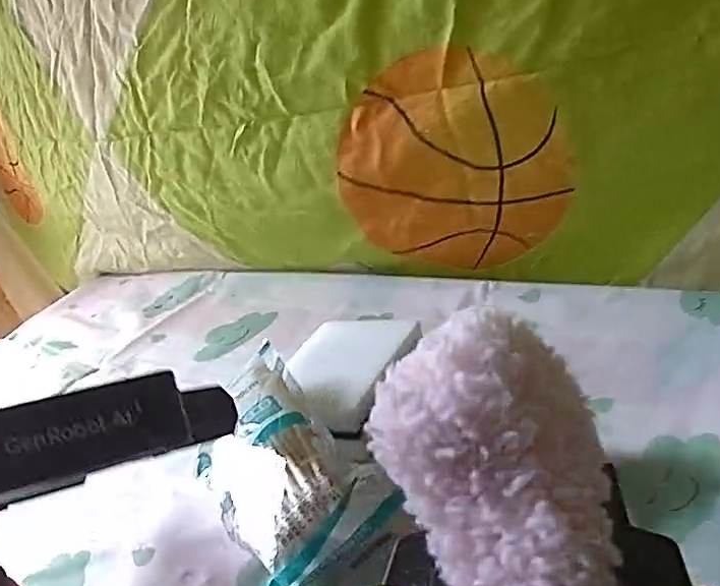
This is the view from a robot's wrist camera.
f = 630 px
(1) Give me the depth of pixel x=443, y=573.
Solution: 7.8 centimetres
(2) Pixel x=568, y=462 to pixel x=34, y=232, how far?
Solution: 75.4 centimetres
(3) Could you estimate how far pixel x=555, y=97 is from the camera?
Solution: 29.9 centimetres
